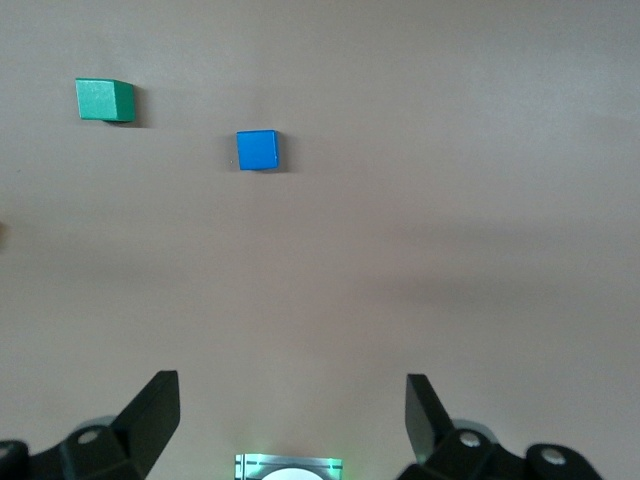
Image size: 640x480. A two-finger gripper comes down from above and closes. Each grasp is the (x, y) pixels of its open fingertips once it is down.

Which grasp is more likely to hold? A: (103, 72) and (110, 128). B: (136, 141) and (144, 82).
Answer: A

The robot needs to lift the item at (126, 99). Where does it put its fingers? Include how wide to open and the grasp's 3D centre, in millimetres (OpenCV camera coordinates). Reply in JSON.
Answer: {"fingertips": [[101, 130], [113, 71]], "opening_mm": 78, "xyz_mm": [-288, -188, 514]}

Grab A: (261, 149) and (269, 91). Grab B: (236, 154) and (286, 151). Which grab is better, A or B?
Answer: B

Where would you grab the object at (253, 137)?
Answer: [[235, 150], [286, 148]]

